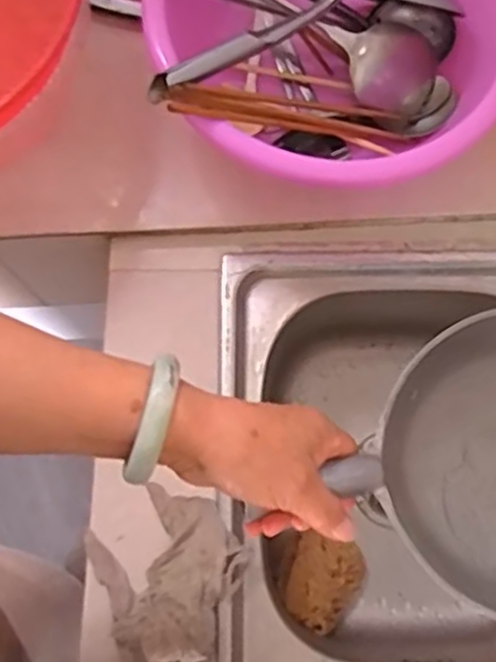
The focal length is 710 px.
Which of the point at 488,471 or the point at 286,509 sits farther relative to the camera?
the point at 488,471

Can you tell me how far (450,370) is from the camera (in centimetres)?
51.4

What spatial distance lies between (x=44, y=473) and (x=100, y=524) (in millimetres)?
768

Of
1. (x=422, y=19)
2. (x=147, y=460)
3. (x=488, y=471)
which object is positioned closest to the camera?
(x=147, y=460)

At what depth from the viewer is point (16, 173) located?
70.0cm

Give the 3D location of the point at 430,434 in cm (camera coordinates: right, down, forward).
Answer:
(14.0, 7.8, 53.0)

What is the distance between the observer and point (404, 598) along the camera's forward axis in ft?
2.453

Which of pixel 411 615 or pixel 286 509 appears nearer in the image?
pixel 286 509

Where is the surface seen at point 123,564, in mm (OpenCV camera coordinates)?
(-104, 199, 620)

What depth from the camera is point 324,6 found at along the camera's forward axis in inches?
24.61

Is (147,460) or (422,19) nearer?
(147,460)

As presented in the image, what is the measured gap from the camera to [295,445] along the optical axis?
16.34 inches

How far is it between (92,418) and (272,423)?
10.2 cm

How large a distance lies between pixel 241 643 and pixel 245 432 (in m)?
0.279

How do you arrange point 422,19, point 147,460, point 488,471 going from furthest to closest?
point 422,19, point 488,471, point 147,460

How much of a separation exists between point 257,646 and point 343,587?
157 millimetres

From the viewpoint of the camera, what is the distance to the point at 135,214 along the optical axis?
73.6 cm

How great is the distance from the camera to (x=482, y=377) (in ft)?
1.702

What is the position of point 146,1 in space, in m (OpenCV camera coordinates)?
(-0.088, -0.293, 0.624)

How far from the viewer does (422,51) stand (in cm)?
70.4

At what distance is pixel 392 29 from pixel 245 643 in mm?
578

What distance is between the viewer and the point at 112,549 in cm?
62.5

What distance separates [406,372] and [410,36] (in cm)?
39.2
